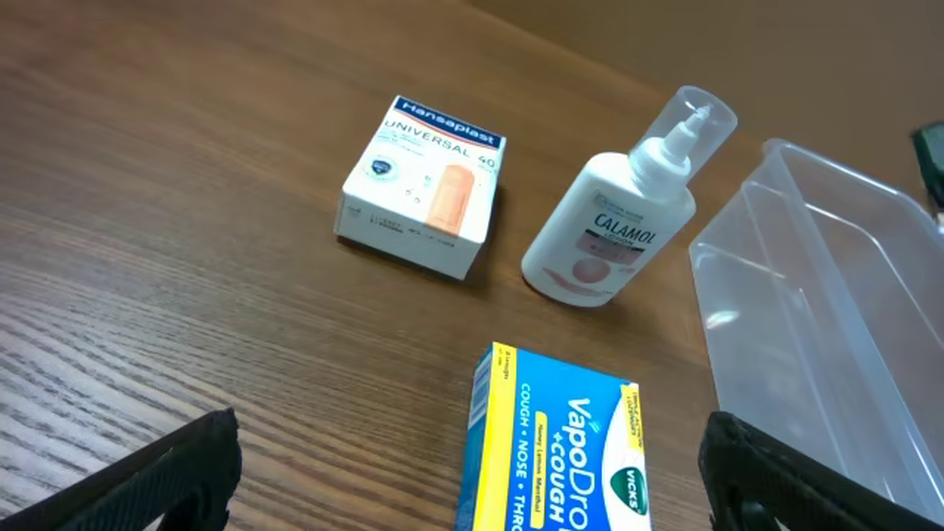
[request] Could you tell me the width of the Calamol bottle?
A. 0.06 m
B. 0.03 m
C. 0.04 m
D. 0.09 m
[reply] A.
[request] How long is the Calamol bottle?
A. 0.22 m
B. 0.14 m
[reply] B.
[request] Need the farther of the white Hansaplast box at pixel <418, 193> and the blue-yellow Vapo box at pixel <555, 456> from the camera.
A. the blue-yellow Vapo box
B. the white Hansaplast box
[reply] B.
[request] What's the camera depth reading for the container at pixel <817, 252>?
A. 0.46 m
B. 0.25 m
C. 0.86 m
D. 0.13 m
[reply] B.
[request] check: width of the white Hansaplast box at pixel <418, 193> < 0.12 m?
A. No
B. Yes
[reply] B.
